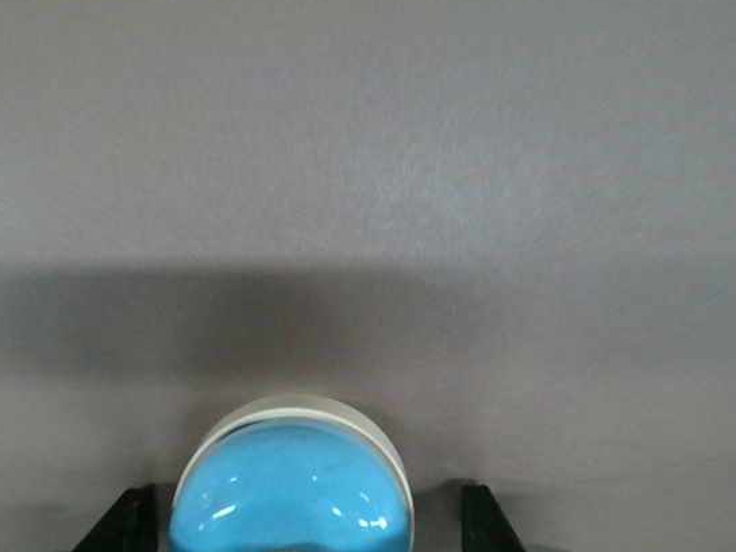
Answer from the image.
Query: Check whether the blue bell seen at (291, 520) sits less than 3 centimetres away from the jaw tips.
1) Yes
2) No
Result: 2
